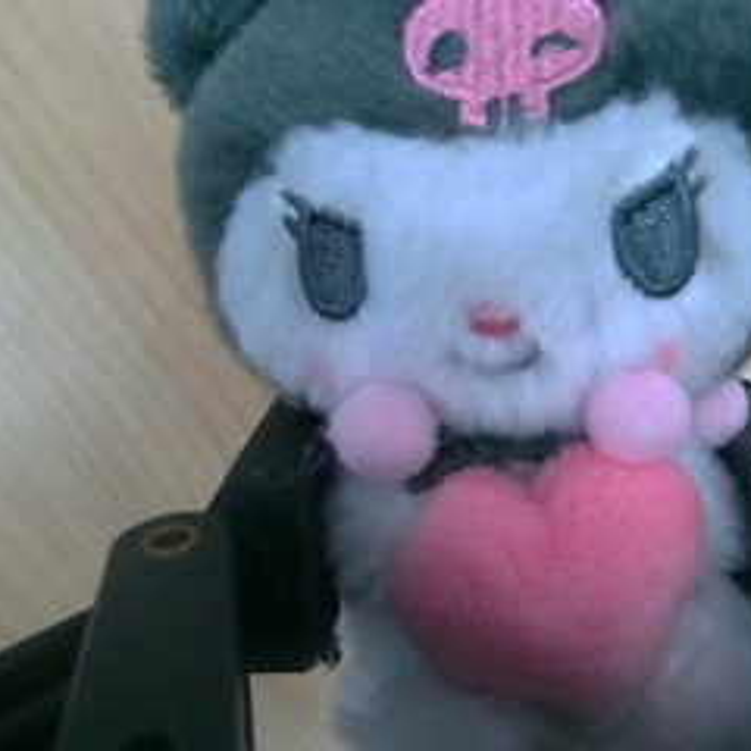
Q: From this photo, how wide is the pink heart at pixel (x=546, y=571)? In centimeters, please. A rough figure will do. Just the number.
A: 3
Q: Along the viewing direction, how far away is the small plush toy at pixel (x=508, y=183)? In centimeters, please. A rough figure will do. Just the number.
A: 6
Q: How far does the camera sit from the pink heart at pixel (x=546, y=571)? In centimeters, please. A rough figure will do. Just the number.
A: 6
